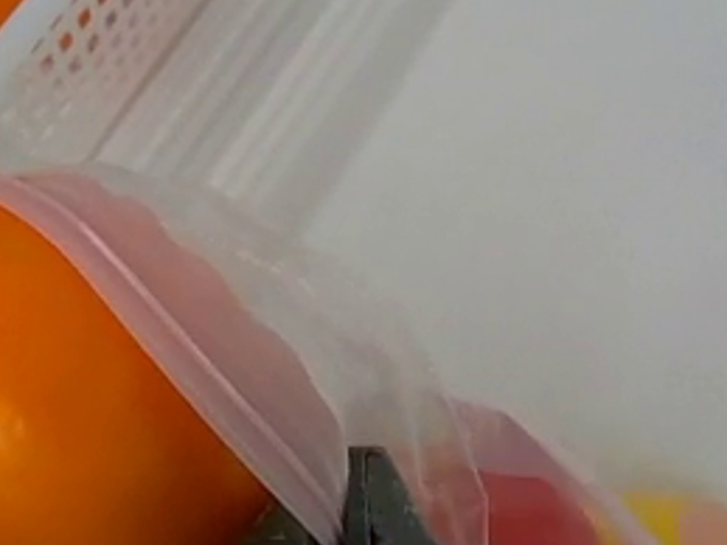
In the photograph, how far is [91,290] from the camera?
12.4cm

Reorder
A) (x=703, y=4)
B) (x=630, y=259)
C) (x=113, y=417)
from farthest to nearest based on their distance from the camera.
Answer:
(x=703, y=4) → (x=630, y=259) → (x=113, y=417)

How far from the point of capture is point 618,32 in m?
0.41

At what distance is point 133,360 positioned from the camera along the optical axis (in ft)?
0.40

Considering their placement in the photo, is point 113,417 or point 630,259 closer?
point 113,417

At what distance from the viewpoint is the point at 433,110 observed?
0.41m

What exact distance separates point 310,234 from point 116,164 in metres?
0.09

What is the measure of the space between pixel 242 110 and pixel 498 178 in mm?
104

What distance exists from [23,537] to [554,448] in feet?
0.81

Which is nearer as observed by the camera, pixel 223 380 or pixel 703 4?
pixel 223 380

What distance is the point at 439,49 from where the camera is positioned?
0.42 metres

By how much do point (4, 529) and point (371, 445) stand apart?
54 mm

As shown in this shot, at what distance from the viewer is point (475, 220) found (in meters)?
0.38

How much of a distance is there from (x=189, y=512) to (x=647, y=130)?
0.985 ft

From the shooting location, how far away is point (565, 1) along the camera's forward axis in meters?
0.42

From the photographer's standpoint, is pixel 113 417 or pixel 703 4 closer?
pixel 113 417

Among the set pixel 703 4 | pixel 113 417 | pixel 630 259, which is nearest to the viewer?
pixel 113 417

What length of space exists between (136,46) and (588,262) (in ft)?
0.60

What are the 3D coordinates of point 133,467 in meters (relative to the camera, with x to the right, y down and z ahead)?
(-0.025, 0.021, 0.118)

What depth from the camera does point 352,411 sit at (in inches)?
5.59

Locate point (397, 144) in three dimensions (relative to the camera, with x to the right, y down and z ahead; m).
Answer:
(0.012, -0.046, 0.405)

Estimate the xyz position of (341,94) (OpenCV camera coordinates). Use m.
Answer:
(-0.008, -0.067, 0.421)

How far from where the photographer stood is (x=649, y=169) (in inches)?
14.96
